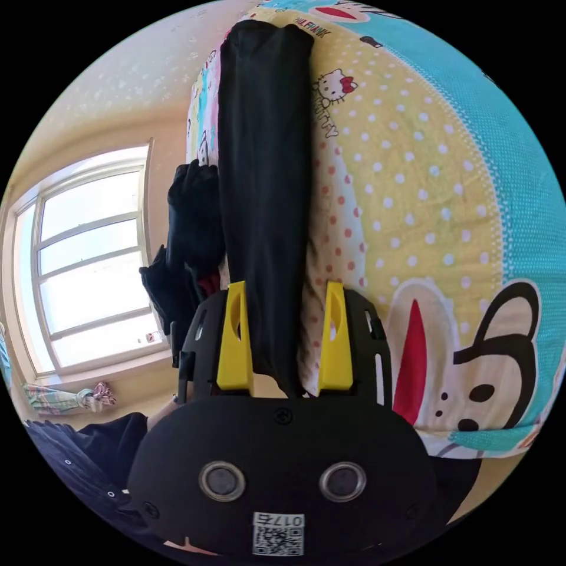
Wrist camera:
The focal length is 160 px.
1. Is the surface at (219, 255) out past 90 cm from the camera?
no
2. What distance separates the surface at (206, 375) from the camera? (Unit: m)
0.062 m
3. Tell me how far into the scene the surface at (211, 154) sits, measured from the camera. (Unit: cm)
31.9 cm
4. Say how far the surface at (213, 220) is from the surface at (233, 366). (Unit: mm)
361 mm
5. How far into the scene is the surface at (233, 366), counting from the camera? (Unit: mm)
66 mm
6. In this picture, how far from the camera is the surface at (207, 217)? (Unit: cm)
33.4 cm
